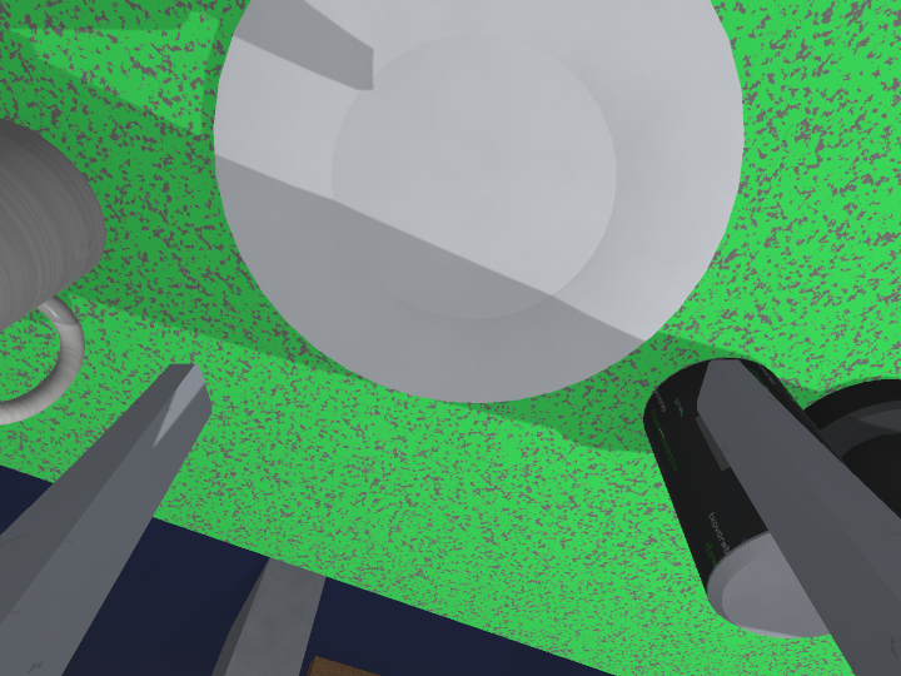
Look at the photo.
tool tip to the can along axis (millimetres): 55
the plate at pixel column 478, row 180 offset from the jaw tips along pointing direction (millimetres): 147
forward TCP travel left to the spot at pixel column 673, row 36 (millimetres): 134
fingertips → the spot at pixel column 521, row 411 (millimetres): 205
